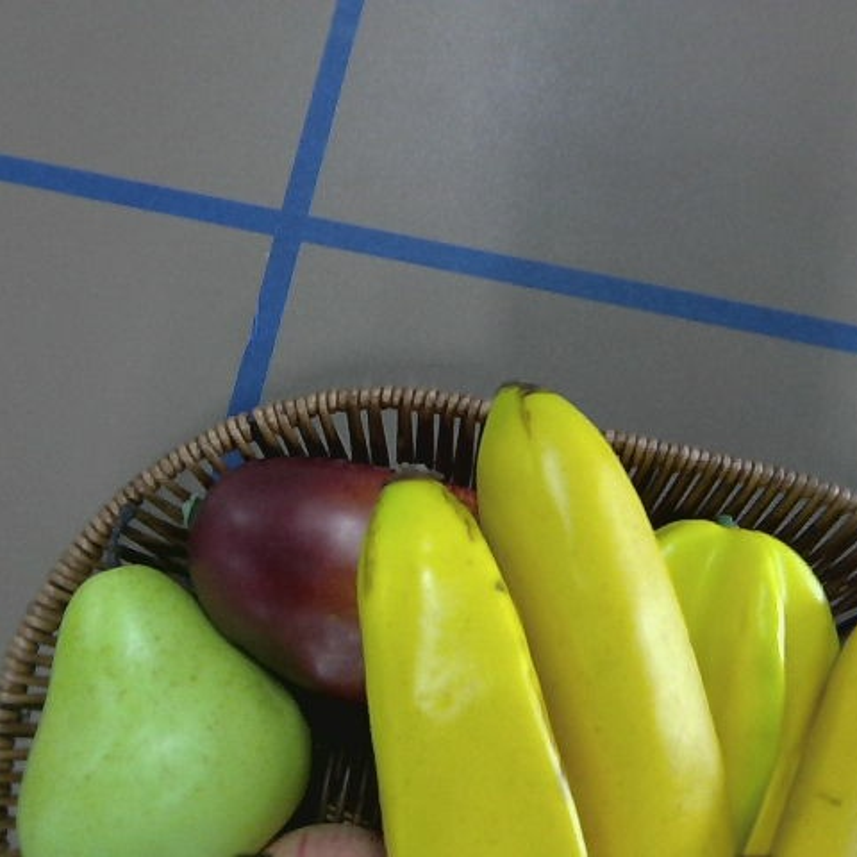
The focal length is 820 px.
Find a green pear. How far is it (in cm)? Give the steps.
Location: (170, 748)
Opposite edges: (43, 711), (299, 711)
Span in the image = 299 - 43 = 256 px
True span ≈ 6.6 cm
Distance = focal length · true span / span in the image = 820 · 6.6 / 256 = 21.1 cm
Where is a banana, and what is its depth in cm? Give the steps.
Location: (472, 781)
Opposite edges: (367, 685), (531, 662)
Span in the image = √((531 - 367)² + (685 - 662)²) = 166 px
True span ≈ 3.6 cm
Distance = focal length · true span / span in the image = 820 · 3.6 / 166 = 17.8 cm
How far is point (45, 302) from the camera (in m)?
0.296
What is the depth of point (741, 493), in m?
0.238
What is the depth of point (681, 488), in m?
0.240
